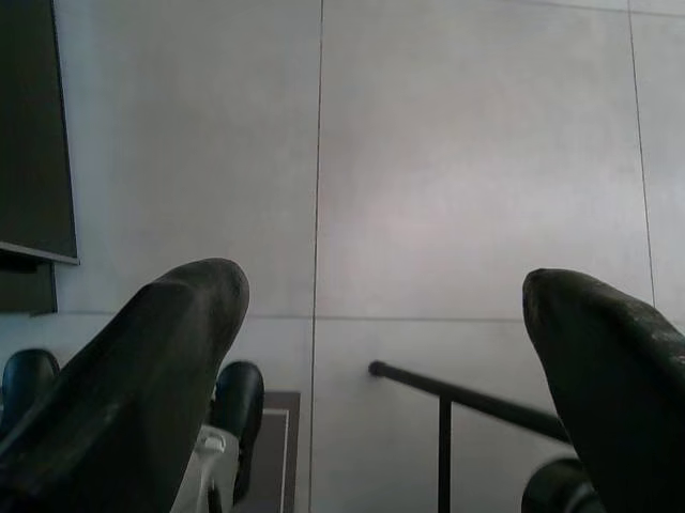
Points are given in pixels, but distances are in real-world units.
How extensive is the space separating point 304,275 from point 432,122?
321 mm

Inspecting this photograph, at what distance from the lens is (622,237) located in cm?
73.7

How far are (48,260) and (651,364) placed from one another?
2.330ft

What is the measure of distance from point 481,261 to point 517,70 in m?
0.332

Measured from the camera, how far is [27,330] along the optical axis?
0.619 meters

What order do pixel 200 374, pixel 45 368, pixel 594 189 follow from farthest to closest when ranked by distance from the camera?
pixel 594 189 → pixel 45 368 → pixel 200 374

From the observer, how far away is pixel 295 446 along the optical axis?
654 mm

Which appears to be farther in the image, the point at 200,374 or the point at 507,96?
the point at 507,96

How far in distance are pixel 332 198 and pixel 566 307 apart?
23.65 inches

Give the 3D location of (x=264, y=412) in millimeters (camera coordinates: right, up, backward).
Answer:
(-119, -244, -659)

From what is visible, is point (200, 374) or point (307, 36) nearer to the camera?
point (200, 374)

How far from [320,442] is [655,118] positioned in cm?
79.2

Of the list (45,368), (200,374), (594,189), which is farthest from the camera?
(594,189)

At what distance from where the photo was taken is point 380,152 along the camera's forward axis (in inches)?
27.02

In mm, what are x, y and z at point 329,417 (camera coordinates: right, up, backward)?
(-21, -254, -664)

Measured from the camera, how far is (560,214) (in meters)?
0.722

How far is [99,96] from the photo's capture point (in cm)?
63.9

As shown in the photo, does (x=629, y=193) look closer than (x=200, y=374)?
No

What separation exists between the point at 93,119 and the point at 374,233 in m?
0.450

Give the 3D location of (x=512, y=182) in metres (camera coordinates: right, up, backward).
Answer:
(0.279, 0.115, -0.712)

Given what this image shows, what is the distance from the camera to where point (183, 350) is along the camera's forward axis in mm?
69

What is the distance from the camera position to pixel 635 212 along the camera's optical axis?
0.743 m

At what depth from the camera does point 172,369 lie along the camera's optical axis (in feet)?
0.217
